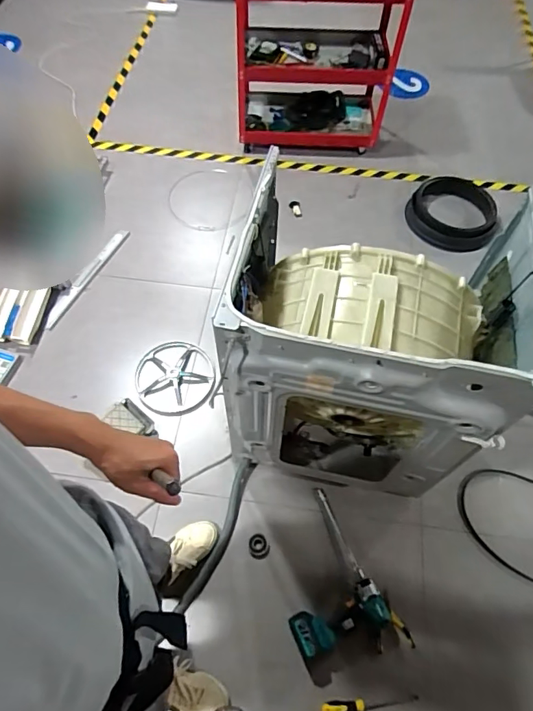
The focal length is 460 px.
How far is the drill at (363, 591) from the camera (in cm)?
129.0
